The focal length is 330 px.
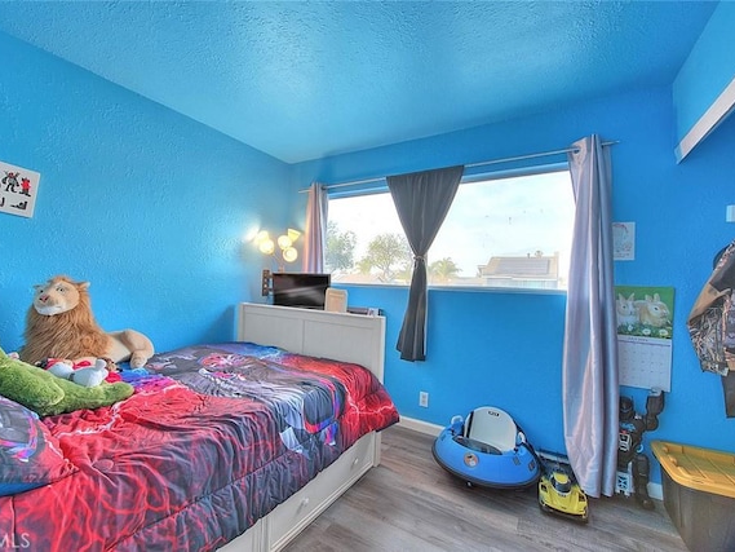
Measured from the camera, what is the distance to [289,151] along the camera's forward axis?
3.04 m

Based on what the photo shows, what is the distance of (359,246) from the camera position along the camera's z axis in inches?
119

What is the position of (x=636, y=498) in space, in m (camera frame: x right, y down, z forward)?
(1.47, 1.23, 1.90)

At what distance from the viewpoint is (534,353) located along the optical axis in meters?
2.27

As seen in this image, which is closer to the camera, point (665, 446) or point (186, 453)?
point (186, 453)

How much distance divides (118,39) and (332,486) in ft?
8.38

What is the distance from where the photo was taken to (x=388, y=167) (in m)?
2.86

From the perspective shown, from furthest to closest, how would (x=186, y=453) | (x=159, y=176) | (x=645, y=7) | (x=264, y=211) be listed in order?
(x=264, y=211) → (x=159, y=176) → (x=645, y=7) → (x=186, y=453)

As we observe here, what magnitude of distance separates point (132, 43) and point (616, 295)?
304 cm

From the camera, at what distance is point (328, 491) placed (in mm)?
1687

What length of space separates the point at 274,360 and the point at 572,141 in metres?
2.41

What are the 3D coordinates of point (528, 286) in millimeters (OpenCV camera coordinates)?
(1109, 72, 2348)

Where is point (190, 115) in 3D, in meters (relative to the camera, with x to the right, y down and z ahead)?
(-1.33, -1.19, 2.38)

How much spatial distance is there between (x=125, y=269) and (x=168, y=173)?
2.41 feet

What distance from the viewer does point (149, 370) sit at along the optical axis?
178 centimetres

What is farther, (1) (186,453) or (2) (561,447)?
(2) (561,447)

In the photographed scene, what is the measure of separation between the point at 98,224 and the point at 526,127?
9.45ft

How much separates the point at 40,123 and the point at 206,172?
981 millimetres

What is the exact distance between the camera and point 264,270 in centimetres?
309

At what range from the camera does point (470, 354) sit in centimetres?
247

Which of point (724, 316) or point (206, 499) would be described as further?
point (724, 316)

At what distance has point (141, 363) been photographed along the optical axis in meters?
1.82

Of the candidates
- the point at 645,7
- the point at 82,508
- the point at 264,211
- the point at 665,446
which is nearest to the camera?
the point at 82,508
